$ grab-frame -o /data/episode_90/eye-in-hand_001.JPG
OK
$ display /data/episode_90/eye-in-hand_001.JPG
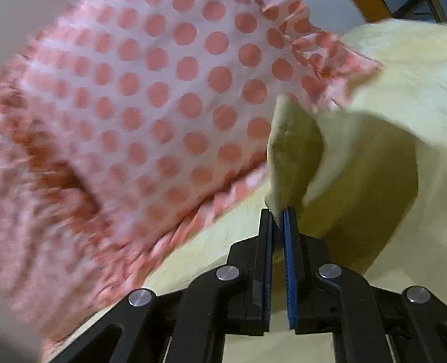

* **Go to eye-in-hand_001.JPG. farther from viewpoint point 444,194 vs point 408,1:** Point 408,1.
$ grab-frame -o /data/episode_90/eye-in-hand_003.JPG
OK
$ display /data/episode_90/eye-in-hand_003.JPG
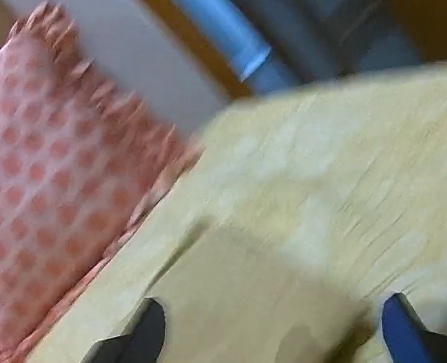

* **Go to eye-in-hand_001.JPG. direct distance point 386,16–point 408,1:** 88.9cm.
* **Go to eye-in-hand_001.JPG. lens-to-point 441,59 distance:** 18.2cm.
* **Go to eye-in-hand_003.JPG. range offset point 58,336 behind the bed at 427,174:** 21.8cm.
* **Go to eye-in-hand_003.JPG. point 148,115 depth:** 55.8cm.
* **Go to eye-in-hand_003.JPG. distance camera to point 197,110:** 73.2cm.
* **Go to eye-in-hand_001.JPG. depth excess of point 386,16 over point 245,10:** 16.1cm.
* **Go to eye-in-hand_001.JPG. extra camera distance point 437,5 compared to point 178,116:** 48.3cm.
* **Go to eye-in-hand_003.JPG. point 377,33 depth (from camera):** 137.3cm.
